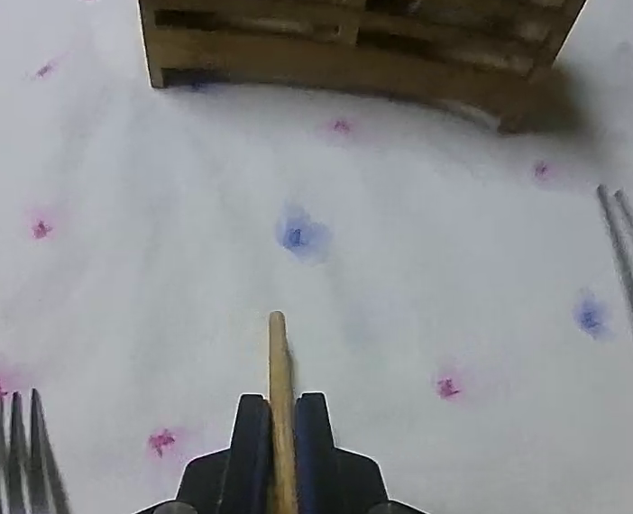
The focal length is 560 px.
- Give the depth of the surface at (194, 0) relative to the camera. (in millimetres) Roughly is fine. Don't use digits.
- one hundred sixty millimetres
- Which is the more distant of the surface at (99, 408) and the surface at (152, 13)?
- the surface at (152, 13)
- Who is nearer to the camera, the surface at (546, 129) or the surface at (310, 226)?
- the surface at (310, 226)
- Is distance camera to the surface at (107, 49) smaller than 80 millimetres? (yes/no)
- no
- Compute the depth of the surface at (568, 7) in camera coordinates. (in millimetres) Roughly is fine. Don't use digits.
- one hundred fifty-five millimetres
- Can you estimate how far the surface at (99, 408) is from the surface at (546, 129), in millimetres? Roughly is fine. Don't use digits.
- one hundred eighty-nine millimetres
